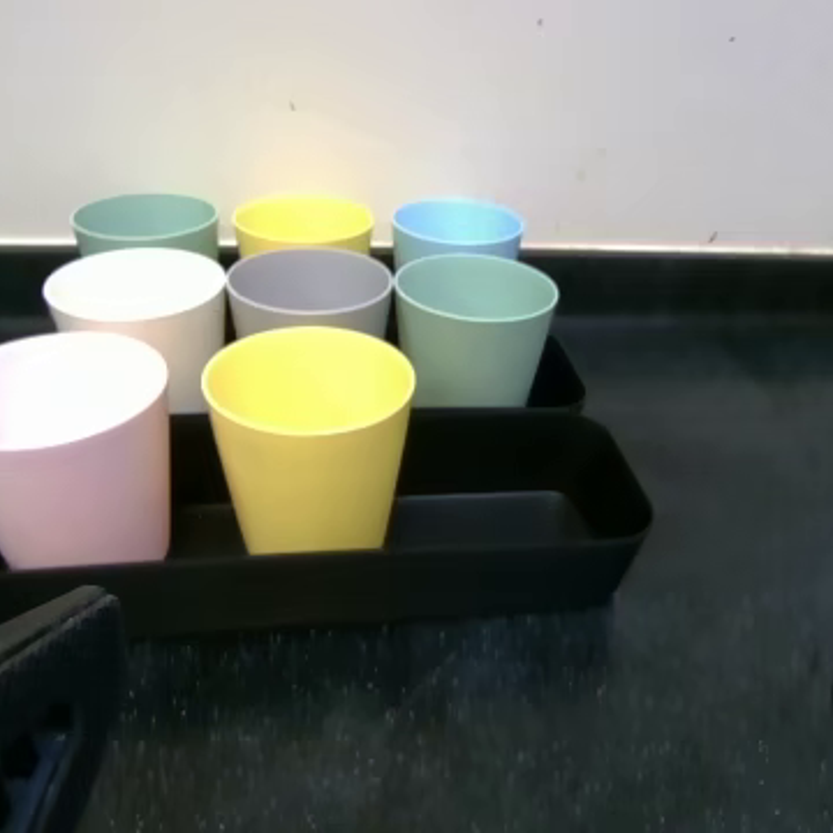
If the two objects switched spots, which would shift left in the camera's view, the pale pink cup at (45,413) or the yellow cup at (306,385)?
the yellow cup
Splitting the image down the middle and listing items per half, on which half's list, right or left, does the pale pink cup at (45,413) appear?
left
